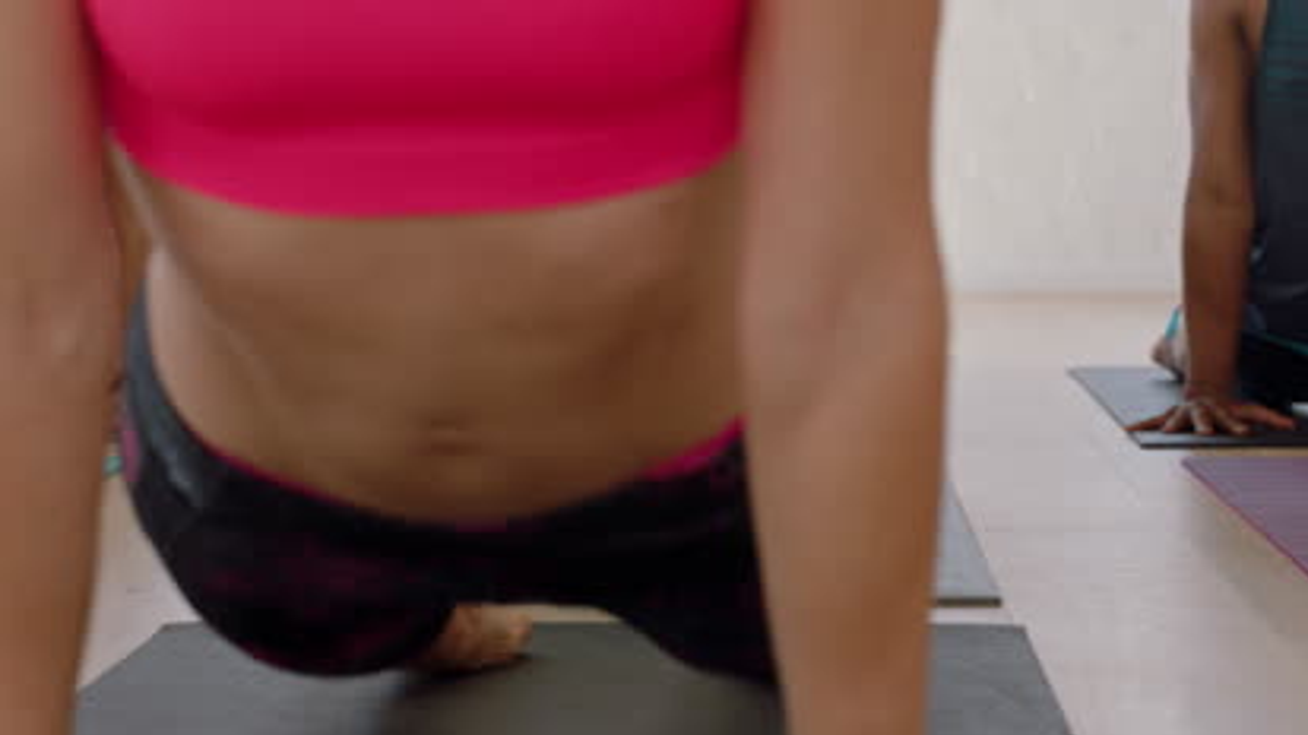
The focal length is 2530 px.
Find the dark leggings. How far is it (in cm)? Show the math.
Pixel: (425, 571)
Edges: (140, 521), (761, 597)
Span in pixels = sqrt((761 - 140)^2 + (597 - 521)^2) = 626 px
Actual span ≈ 35.8 cm
Distance from the camera = focal length * actual span / span in pixels = 2530 * 35.8 / 626 = 144.7 cm
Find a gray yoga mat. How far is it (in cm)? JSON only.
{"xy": [1167, 394], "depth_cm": 318.7}
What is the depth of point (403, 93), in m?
1.21
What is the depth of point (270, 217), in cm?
124.3
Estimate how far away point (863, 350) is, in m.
1.17
